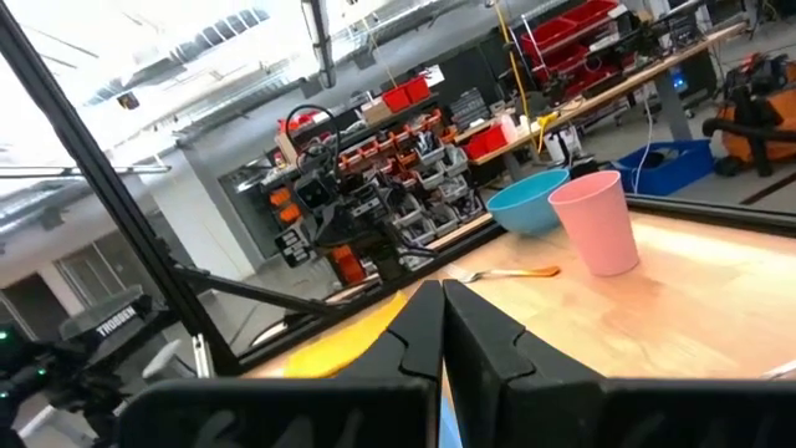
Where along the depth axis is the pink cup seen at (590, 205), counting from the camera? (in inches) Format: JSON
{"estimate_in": 17}
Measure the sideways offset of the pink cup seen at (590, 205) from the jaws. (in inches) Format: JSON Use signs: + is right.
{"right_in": 8}
